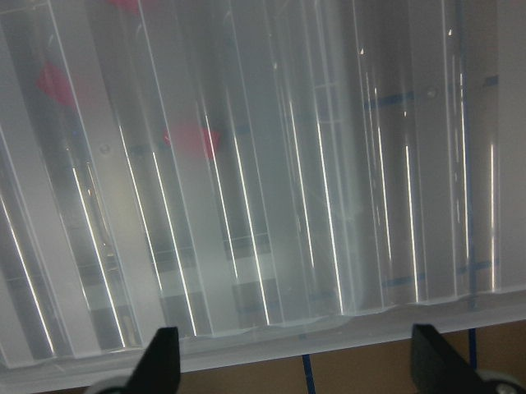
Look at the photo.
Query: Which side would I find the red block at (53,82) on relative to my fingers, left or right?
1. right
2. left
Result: 2.
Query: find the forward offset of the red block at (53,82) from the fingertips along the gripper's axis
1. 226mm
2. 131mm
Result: 2.
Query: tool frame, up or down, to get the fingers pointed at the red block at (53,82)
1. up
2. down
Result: 1.
